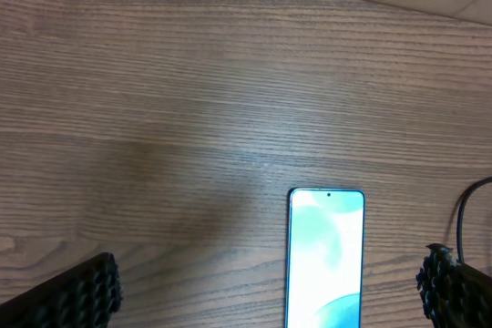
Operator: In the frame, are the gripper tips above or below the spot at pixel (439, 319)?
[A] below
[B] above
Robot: B
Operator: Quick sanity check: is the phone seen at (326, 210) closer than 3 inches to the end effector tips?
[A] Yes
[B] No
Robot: B
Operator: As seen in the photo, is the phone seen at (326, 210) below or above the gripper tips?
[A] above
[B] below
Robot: A
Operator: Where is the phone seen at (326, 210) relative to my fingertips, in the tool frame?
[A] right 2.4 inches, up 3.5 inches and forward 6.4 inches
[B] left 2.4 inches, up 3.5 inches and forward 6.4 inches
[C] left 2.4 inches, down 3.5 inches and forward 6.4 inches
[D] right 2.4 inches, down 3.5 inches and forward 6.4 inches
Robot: D
